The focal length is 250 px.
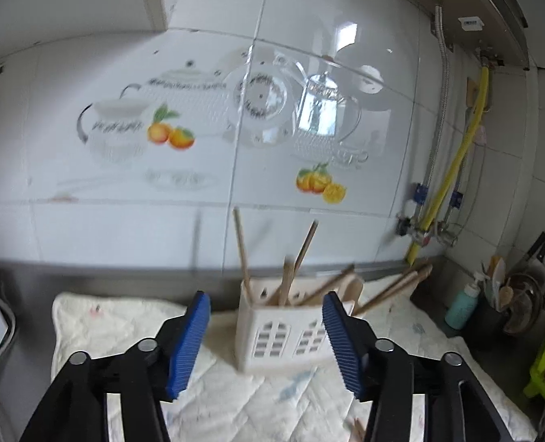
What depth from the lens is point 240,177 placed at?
1.167 ft

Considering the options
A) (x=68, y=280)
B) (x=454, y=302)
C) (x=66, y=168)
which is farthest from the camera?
(x=454, y=302)

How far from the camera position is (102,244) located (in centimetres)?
31.6

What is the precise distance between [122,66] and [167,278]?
0.32 metres

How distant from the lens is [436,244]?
586mm

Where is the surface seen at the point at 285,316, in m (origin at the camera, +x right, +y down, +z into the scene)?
(0.017, 0.117, 0.290)

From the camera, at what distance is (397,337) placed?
0.44 metres

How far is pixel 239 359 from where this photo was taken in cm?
32.3

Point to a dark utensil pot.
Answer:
(484, 325)

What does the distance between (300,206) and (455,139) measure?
46.4cm

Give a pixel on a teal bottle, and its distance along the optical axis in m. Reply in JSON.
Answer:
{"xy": [464, 303], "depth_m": 0.469}

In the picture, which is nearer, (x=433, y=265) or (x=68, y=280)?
(x=68, y=280)

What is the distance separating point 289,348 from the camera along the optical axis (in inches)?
12.51

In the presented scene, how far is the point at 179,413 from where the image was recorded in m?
0.23

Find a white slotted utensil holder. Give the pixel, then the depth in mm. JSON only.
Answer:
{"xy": [288, 335], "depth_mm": 307}

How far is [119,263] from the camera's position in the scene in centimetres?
33.6

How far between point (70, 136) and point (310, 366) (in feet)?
1.65

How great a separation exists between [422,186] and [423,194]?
0.061 ft

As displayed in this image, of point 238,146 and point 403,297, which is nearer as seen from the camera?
point 238,146

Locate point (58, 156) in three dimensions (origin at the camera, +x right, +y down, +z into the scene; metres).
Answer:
(-0.300, -0.096, 0.246)
